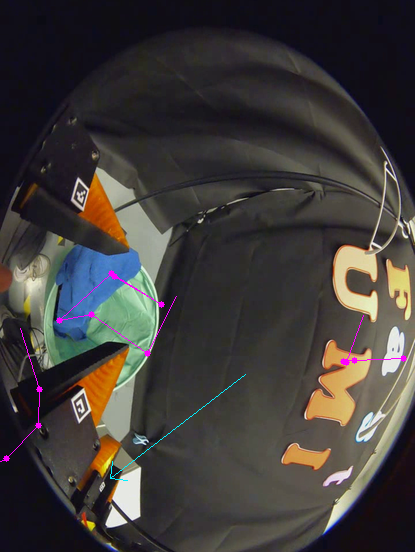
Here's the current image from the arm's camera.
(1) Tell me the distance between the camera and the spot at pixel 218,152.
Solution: Approximately 676 mm.
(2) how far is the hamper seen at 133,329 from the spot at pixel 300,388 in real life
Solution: Roughly 737 mm.
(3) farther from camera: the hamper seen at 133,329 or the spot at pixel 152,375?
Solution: I'd go with the spot at pixel 152,375.
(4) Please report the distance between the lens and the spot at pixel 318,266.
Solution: 617 mm, roughly.
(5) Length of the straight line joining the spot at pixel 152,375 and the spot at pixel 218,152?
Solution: That's roughly 1274 mm.
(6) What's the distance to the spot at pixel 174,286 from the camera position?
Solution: About 1071 mm.
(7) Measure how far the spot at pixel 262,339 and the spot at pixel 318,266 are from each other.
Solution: I get 405 mm.
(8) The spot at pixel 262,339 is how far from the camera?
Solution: Roughly 682 mm.
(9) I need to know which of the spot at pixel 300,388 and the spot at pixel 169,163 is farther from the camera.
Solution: The farther one is the spot at pixel 169,163.
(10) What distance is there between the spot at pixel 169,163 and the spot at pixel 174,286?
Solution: roughly 697 mm
